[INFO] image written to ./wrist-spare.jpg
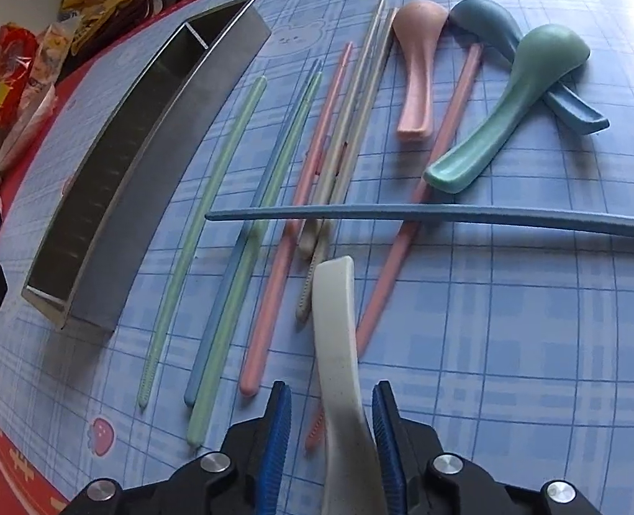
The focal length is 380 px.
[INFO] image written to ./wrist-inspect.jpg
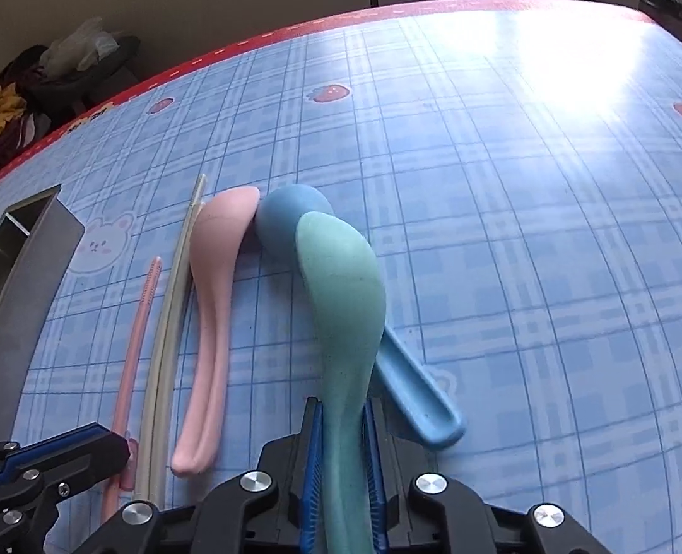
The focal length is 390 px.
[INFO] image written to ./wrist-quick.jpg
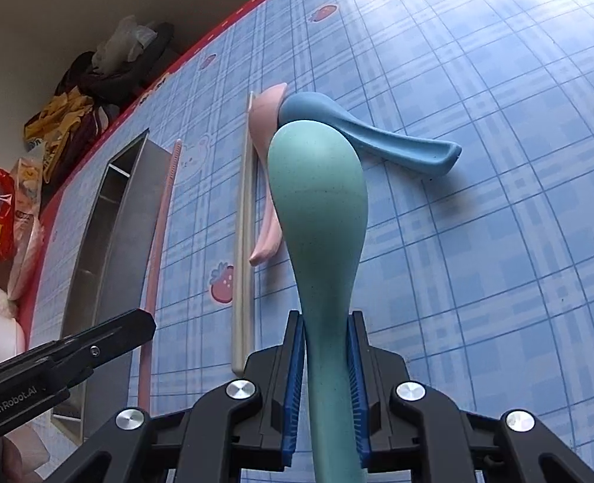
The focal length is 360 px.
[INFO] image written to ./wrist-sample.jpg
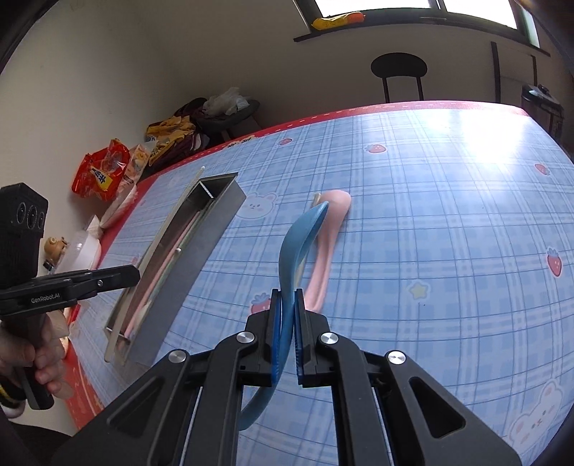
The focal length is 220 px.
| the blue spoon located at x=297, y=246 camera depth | 117 mm |
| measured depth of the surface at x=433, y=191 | 192 mm |
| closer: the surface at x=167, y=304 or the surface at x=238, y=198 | The surface at x=167, y=304 |
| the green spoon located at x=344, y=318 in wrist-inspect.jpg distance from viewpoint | 122 mm |
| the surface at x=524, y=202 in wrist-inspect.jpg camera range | 164 mm |
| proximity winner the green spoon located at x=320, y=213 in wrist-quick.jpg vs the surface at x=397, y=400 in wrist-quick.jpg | The surface at x=397, y=400 in wrist-quick.jpg |
